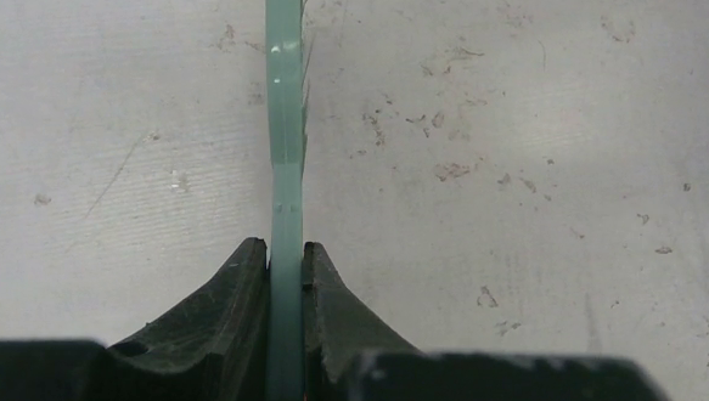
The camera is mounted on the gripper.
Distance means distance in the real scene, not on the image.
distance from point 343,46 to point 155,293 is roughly 0.18 m
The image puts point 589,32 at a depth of 0.35 m.
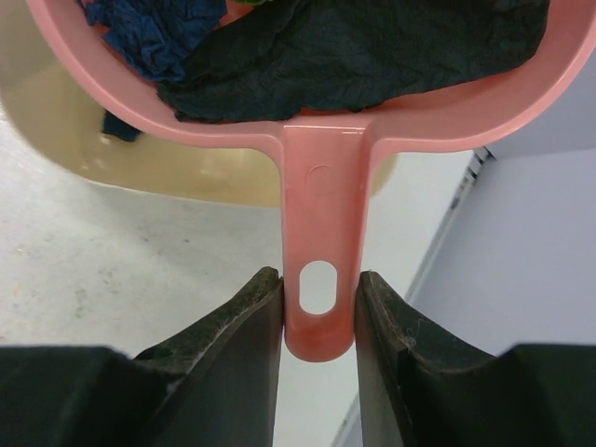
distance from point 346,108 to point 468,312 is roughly 0.51 m
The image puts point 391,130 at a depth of 0.11 m.
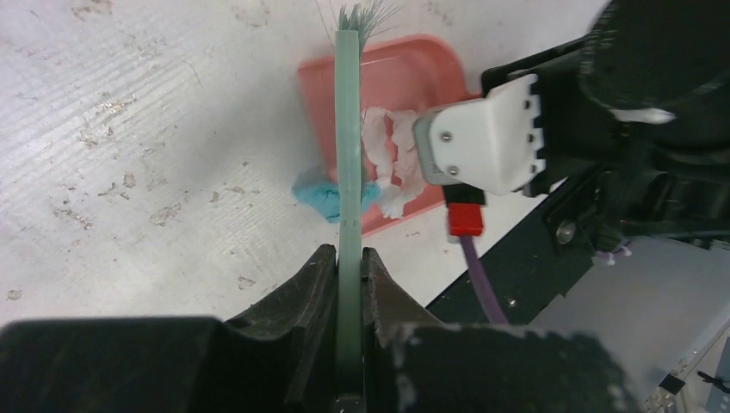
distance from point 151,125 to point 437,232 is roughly 0.26 m
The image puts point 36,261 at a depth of 0.24 m.
